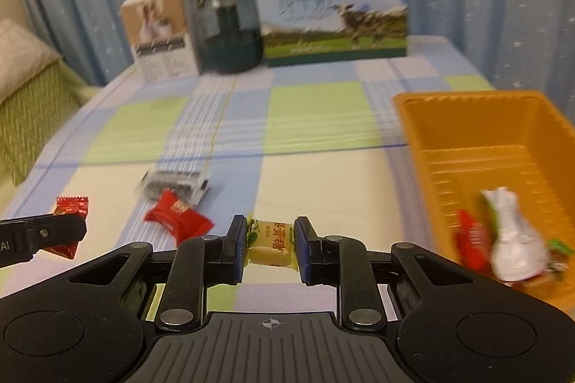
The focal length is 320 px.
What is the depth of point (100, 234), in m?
0.33
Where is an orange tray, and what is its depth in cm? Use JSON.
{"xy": [499, 125], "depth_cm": 31.9}
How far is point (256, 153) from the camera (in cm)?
40.1
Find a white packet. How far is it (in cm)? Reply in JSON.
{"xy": [512, 237], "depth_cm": 20.1}
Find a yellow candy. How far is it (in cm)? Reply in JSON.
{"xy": [271, 242], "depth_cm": 12.9}
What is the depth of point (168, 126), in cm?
48.3
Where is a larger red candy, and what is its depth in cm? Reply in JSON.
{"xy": [177, 220], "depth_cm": 29.7}
